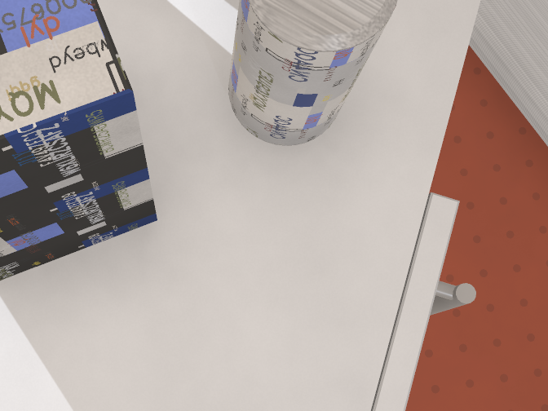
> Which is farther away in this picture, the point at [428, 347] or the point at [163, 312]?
point at [428, 347]
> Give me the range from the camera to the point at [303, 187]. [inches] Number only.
17.4
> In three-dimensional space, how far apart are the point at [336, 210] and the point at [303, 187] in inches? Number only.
0.7
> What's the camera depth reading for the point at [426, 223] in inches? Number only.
17.4
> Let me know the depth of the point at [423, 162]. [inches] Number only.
17.7
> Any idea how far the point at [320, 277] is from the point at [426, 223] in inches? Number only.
2.2
